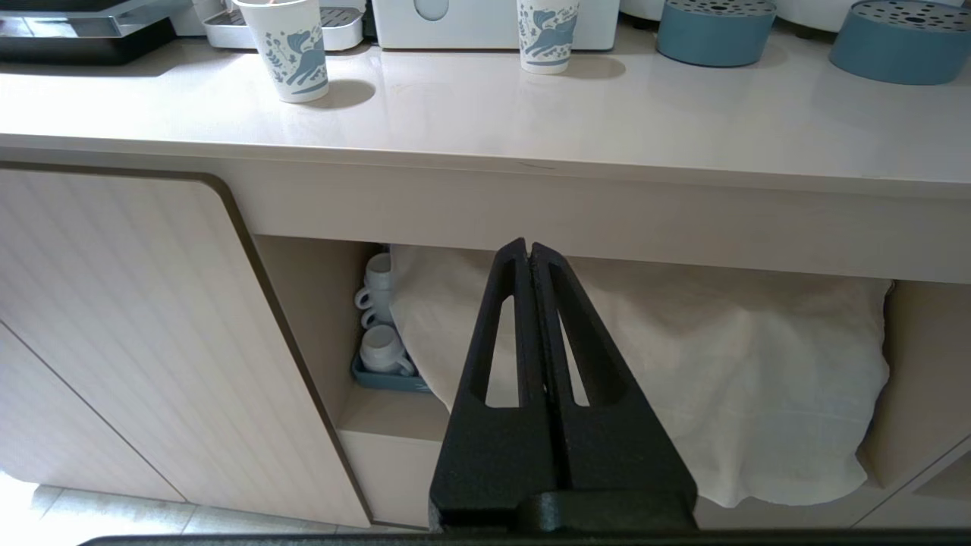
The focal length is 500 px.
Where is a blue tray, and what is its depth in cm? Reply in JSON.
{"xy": [382, 381], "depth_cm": 80.7}
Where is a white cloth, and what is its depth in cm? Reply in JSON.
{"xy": [749, 346], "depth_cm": 65.1}
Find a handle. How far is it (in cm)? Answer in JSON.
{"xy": [362, 298], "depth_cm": 80.5}
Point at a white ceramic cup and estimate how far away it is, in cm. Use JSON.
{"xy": [288, 67], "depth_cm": 46.0}
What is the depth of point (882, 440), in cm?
69.2
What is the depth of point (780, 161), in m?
0.393
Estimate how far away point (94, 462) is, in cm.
97.2
